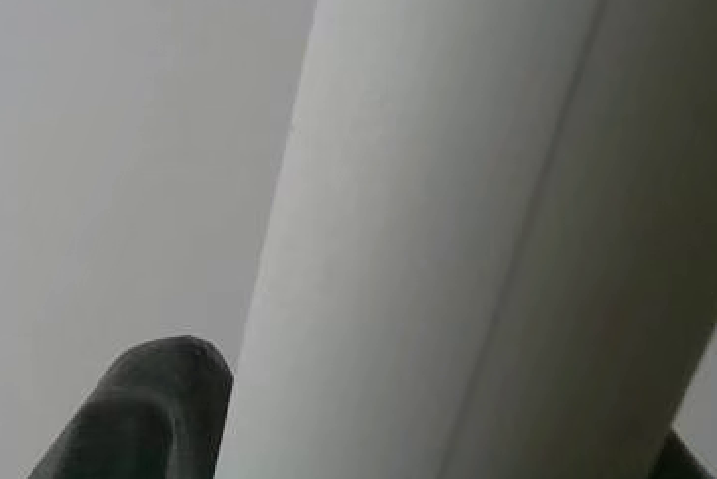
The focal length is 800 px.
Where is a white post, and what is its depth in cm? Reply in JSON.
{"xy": [487, 290], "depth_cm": 5.4}
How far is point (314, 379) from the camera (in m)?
0.059
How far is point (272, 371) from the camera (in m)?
0.062
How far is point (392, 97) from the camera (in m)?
0.056
